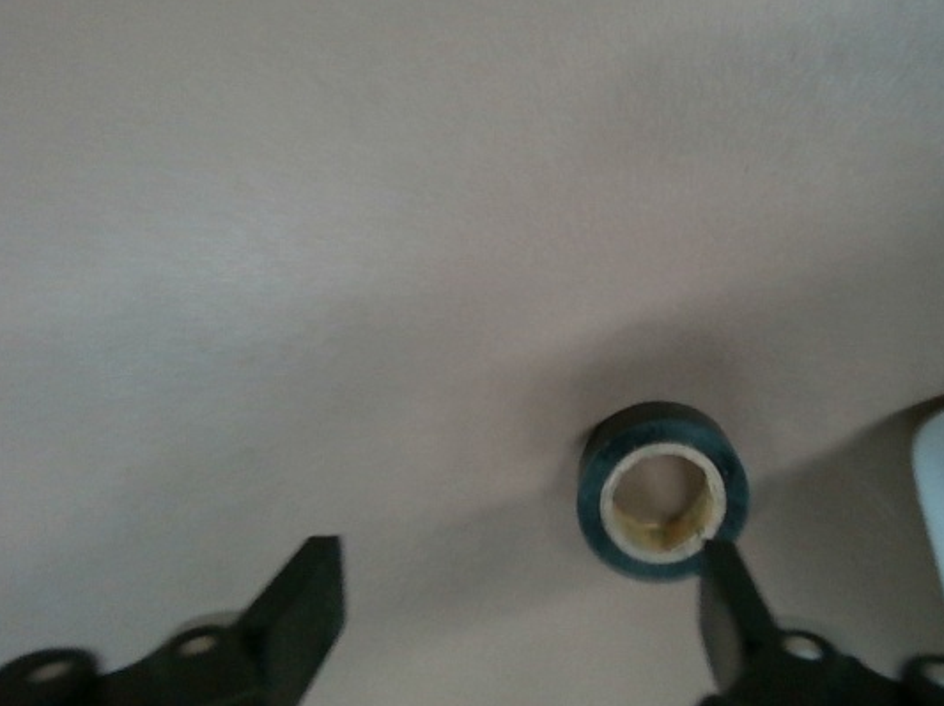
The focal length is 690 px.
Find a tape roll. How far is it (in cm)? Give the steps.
Pixel: (642, 545)
Opposite edges: (654, 579), (673, 403)
Apparent span = √((673 - 654)² + (579 - 403)²) = 177 px
True span ≈ 5.3 cm
Distance from the camera = focal length × true span / apparent span = 690 × 5.3 / 177 = 20.7 cm
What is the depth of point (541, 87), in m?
0.19
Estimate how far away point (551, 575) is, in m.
0.23
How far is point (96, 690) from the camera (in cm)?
10.2
